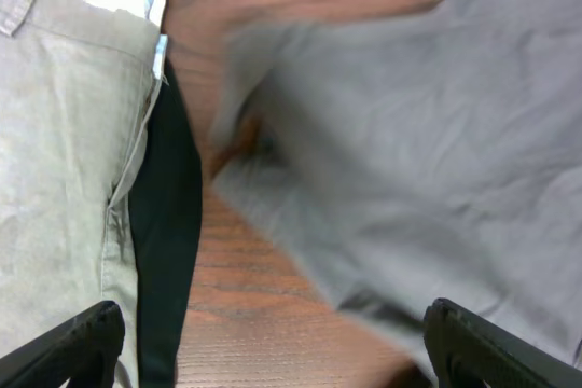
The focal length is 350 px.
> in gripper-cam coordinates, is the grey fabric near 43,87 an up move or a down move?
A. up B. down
A.
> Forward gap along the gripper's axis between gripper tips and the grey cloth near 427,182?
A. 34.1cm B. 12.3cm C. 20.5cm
C.
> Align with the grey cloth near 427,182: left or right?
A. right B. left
A.
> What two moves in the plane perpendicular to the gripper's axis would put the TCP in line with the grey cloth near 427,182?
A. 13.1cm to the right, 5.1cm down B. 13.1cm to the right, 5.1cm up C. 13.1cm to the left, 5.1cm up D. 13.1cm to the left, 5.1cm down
A.
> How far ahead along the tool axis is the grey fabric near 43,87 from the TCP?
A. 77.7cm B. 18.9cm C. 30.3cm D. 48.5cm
B.
